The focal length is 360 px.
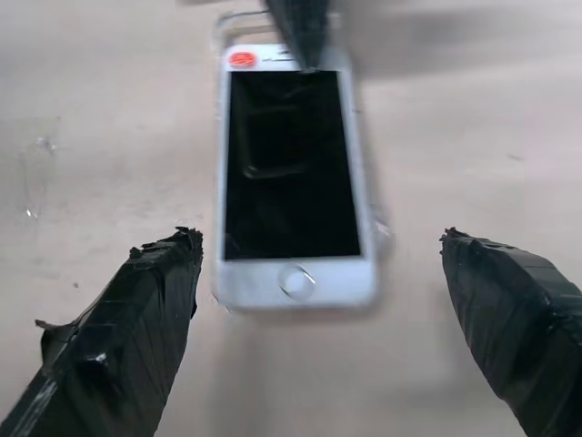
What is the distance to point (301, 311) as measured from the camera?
133 mm

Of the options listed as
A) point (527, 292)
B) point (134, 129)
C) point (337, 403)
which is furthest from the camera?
point (134, 129)

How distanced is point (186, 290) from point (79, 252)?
0.076 metres

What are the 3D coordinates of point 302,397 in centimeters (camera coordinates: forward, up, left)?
(12.2, -6.1, -0.6)

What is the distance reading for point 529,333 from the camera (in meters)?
0.063

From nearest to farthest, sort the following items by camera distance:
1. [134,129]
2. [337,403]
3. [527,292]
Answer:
[527,292] → [337,403] → [134,129]

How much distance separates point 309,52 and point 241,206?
0.071m

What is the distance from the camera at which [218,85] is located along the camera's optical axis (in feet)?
0.530

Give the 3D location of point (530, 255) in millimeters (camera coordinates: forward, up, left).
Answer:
(76, -8, -53)

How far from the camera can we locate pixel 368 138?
0.157 meters

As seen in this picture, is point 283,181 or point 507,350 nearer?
point 507,350

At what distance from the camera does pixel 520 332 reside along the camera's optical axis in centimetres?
6.6

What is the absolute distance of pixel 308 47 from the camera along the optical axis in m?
0.148

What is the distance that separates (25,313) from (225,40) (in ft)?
0.461

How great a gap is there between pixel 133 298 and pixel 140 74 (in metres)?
0.134

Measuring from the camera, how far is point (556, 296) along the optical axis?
0.063 m

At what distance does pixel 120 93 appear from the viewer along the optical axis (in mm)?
162

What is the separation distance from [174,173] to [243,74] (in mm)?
52

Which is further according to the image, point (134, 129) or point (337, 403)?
point (134, 129)

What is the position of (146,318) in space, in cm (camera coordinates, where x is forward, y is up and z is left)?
(6.6, -1.8, 2.6)

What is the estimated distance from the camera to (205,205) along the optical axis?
147 mm

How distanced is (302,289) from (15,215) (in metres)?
0.118

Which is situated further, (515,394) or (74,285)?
(74,285)
